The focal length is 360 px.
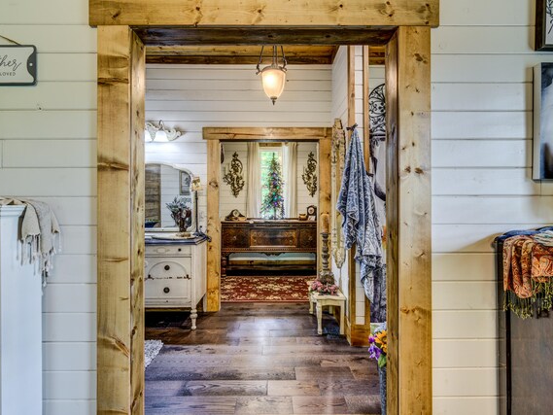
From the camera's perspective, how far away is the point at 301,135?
166 inches

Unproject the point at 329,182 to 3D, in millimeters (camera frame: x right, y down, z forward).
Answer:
(627, -297, 4198)

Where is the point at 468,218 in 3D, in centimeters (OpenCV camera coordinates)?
(84, 5, 157)

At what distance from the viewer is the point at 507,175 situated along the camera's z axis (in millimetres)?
1574

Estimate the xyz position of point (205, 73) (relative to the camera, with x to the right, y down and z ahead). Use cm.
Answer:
(-84, -159, 422)

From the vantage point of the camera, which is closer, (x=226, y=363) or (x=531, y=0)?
(x=531, y=0)

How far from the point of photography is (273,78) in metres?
3.24

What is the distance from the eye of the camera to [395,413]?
1.55 m

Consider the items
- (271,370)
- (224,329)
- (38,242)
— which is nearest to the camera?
(38,242)

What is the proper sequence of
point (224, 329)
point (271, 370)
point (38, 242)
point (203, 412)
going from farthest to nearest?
point (224, 329), point (271, 370), point (203, 412), point (38, 242)

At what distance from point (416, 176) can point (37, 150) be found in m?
1.65

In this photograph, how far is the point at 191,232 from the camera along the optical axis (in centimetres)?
416

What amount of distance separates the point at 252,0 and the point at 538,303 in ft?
5.39

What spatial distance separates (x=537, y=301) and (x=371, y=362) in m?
1.75

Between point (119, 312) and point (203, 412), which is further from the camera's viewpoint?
point (203, 412)

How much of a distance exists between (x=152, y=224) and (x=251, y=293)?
1.74 meters

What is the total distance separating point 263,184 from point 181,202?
2.79 metres

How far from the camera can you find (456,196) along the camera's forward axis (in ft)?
5.14

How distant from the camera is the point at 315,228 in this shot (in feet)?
20.7

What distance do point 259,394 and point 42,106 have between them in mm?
2058

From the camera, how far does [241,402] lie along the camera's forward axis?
7.35 feet

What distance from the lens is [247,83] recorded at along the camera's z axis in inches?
166

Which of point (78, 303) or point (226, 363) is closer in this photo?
point (78, 303)
